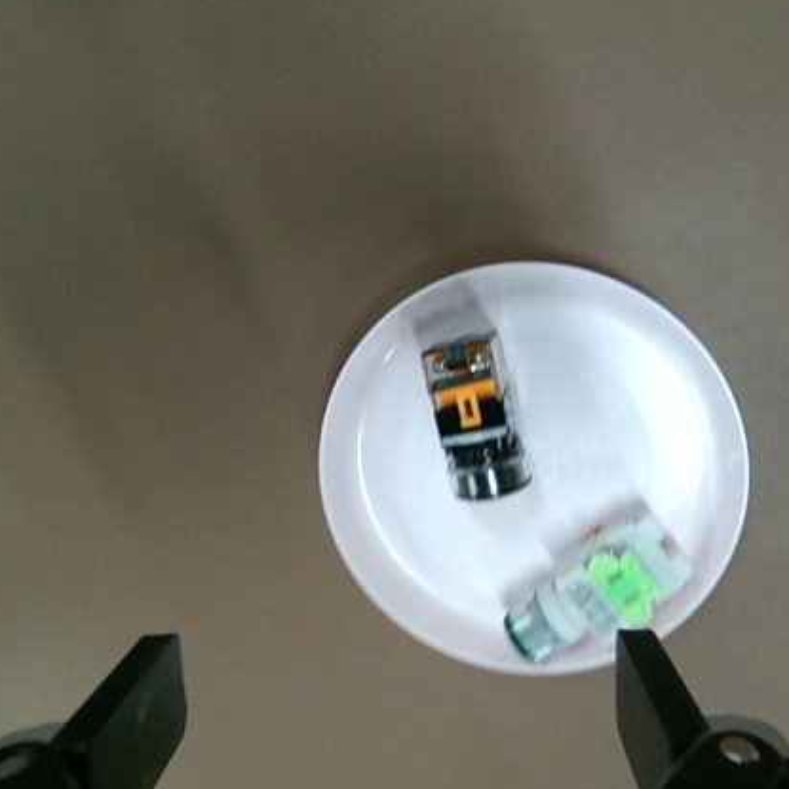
State the up/down offset of the plate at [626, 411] from the gripper's pointing line in the end effector's frame. I need it in m. Reply in plain English. Answer: About 0.027 metres up.
Left or right of the claw is the plate? Reply in plain English. Answer: Hmm, right.
How far does the plate lie from the point of view of this shot? I need it in m. Reply in plain English. Answer: Roughly 0.314 metres.
